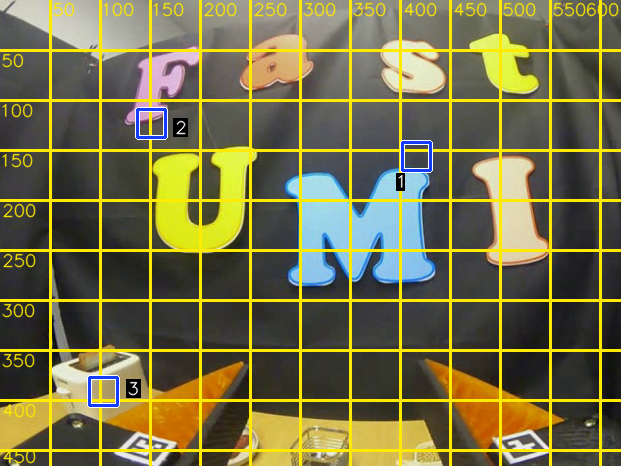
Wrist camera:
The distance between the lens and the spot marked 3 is 48.5 cm.
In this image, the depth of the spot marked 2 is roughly 87.9 cm.
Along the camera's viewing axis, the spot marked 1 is 70.2 cm out.
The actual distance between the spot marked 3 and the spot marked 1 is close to 86.8 cm.
